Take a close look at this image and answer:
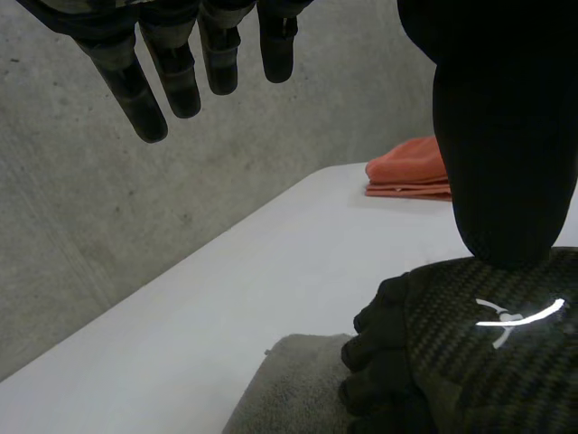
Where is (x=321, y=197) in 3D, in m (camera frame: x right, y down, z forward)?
(0.070, -0.049, 0.780)

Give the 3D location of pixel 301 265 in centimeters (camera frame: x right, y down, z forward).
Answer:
(1.7, 6.7, 52.8)

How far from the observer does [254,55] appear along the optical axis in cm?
85.4

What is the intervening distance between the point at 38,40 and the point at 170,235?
391mm

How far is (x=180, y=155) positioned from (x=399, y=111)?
0.910 metres

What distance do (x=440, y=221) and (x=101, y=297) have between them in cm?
58.8

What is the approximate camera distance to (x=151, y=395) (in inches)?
15.00

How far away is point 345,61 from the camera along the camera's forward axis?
109.3cm

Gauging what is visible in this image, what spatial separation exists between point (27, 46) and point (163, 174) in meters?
0.289

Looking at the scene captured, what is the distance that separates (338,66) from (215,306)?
0.854m

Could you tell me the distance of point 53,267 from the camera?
58.6 centimetres

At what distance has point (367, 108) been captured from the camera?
1.182 metres

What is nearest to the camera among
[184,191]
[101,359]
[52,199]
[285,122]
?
[101,359]

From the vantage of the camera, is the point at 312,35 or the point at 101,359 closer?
the point at 101,359

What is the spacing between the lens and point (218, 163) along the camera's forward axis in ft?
2.616

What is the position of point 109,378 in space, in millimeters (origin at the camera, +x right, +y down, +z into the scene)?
(-225, 198, 438)

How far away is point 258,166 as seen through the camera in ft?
2.878

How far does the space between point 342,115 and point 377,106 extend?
0.651 ft

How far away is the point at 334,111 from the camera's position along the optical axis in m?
1.066

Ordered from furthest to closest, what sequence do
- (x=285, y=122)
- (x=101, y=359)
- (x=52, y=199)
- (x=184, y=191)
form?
(x=285, y=122) → (x=184, y=191) → (x=52, y=199) → (x=101, y=359)

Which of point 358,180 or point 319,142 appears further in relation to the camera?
point 319,142

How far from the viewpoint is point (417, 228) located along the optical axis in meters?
0.509

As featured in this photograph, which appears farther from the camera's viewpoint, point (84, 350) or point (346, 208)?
point (346, 208)
